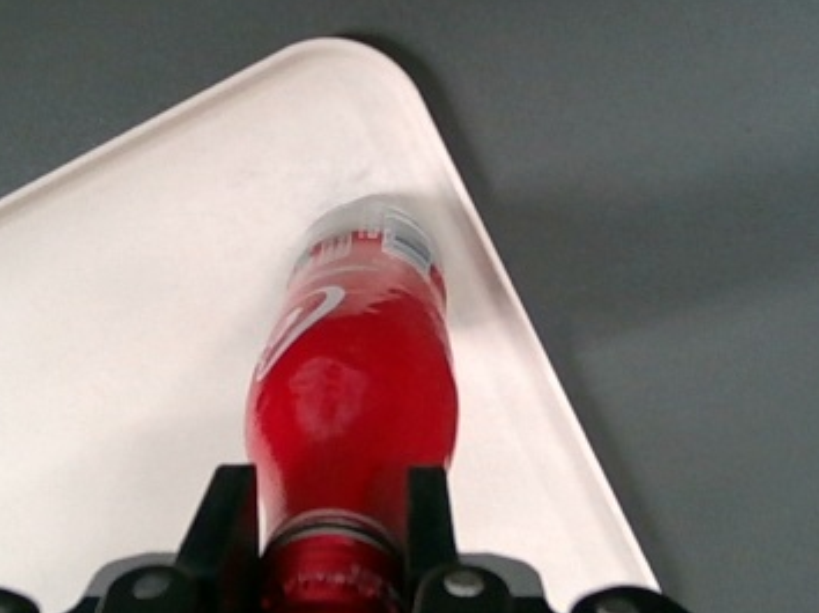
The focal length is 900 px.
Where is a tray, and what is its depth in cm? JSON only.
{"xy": [5, 408], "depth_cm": 34.3}
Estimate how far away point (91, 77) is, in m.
0.316
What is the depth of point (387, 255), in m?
0.247
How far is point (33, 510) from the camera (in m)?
0.350
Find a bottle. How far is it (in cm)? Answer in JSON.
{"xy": [350, 408], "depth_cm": 17.5}
